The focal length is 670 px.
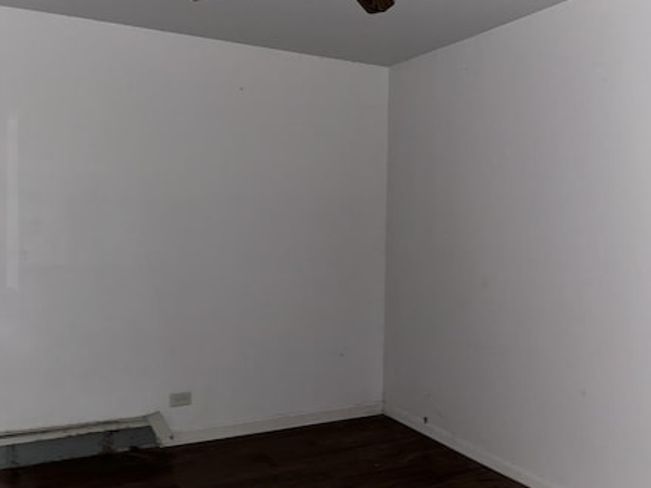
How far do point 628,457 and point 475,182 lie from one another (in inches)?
67.9

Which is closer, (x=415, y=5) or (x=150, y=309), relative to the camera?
(x=415, y=5)

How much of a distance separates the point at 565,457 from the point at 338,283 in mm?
1947

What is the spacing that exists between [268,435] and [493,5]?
295cm

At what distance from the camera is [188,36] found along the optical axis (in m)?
4.15

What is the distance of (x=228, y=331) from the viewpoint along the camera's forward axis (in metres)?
4.34

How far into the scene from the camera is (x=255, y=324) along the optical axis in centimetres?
442

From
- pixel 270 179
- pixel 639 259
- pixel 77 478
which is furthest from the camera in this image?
pixel 270 179

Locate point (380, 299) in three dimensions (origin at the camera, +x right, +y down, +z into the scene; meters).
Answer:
(0.41, 0.41, 4.86)

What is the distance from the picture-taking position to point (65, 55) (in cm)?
386

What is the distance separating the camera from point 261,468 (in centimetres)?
382

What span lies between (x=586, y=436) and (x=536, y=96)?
1761 millimetres

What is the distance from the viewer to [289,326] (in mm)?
4538

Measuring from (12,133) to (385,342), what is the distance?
2.77m

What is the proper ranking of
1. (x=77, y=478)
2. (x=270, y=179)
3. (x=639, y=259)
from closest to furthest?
(x=639, y=259), (x=77, y=478), (x=270, y=179)

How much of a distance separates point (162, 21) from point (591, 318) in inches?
112

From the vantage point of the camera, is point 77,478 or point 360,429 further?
point 360,429

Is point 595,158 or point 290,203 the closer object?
point 595,158

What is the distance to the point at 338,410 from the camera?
186 inches

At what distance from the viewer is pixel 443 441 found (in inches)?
166

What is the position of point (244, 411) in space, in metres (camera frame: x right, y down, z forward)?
(-0.53, 1.11, 4.41)

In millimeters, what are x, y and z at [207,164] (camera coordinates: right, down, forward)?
(-740, -499, 4245)

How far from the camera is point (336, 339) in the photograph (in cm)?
471
